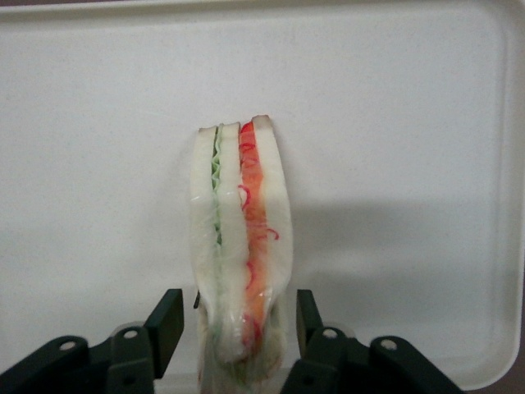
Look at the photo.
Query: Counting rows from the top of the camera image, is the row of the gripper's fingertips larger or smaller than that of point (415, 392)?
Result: Smaller
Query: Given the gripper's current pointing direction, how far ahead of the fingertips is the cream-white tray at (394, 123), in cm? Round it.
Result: Roughly 6 centimeters
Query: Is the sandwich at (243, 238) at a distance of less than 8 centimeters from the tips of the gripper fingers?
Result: Yes
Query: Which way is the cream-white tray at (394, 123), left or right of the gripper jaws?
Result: Right
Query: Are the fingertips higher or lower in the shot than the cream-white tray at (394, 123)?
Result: Lower
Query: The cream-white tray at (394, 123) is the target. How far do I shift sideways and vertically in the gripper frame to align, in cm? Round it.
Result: 10 centimeters to the right / 9 centimeters up
